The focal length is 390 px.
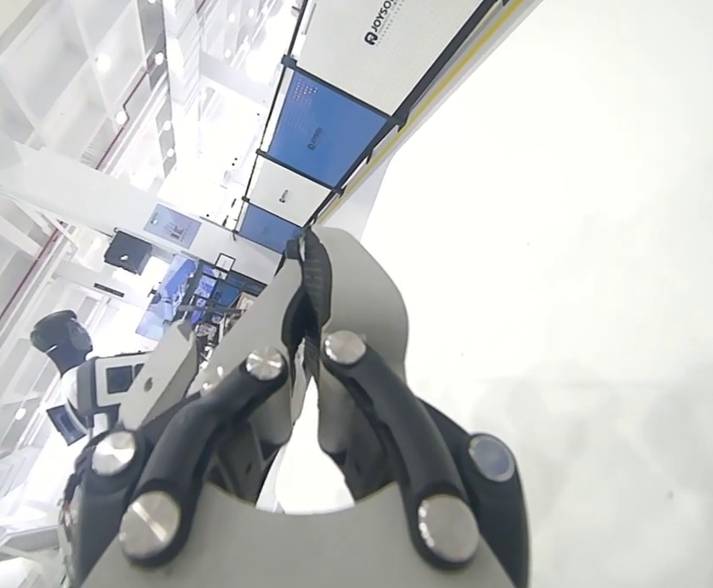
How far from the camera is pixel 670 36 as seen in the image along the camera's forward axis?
22.8cm

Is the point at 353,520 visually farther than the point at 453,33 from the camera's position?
No

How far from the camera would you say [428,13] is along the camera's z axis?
169.3 cm

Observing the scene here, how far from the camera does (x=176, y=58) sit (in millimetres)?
4755

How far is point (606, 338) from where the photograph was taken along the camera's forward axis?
20.2 cm

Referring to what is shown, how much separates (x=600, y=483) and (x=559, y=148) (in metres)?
0.221

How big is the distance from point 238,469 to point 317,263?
0.057 meters

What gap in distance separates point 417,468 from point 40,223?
542.8 cm

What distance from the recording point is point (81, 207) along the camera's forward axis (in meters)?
3.150

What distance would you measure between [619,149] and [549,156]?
6.2cm

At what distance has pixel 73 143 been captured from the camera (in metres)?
4.103

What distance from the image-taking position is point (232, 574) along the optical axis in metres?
0.059

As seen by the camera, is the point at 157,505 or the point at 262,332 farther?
the point at 262,332

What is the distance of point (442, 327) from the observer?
342mm

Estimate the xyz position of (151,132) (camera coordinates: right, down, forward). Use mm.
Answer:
(-2932, -2319, 5035)

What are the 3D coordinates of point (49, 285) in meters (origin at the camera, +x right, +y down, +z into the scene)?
(-3.877, -0.133, 4.584)

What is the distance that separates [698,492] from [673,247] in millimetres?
101

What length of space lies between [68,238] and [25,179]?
153.9 cm

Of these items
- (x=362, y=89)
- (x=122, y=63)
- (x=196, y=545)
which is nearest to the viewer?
(x=196, y=545)

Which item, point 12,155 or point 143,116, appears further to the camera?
point 143,116

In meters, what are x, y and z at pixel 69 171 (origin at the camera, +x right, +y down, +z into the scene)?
(-2.548, -1.098, 3.120)

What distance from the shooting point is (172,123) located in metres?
5.275

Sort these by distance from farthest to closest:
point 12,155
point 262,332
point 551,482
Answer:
point 12,155 > point 551,482 > point 262,332
